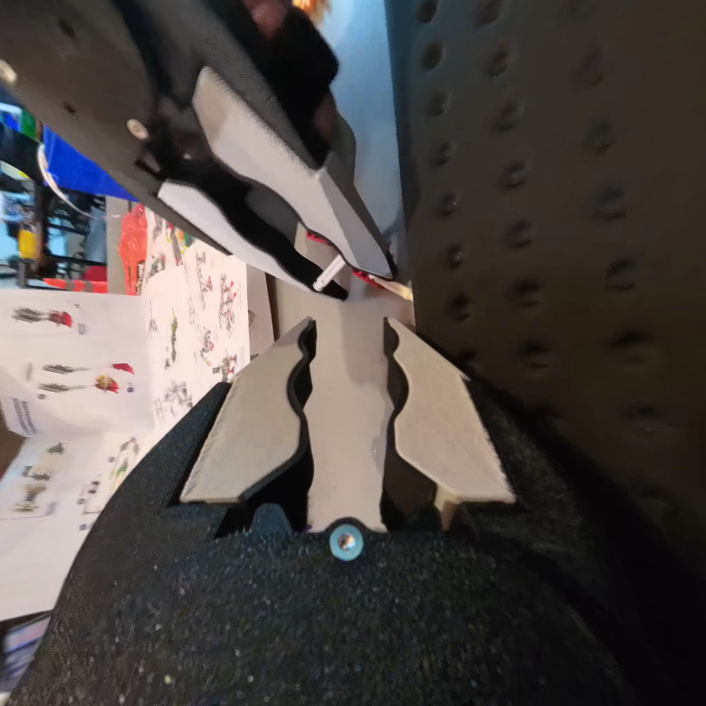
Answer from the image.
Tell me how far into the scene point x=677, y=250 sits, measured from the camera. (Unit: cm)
8.0

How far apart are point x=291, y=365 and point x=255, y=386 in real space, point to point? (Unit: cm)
1.4

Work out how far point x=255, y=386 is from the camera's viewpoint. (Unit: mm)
92

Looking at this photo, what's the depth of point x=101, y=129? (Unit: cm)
10.7

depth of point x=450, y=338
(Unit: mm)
122

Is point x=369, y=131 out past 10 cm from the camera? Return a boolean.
True

